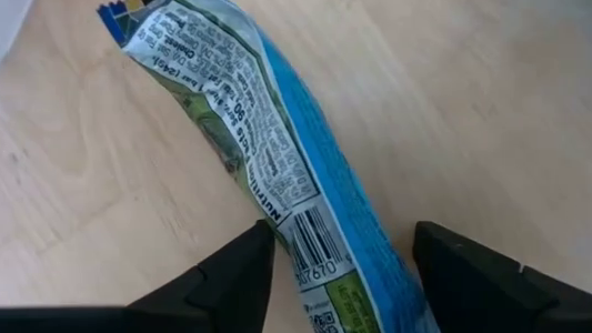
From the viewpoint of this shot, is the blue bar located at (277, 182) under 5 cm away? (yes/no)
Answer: No
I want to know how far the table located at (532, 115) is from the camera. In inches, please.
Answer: About 3.8 in
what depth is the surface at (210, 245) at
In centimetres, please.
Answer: About 11.3 cm
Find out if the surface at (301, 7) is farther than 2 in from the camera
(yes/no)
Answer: Yes
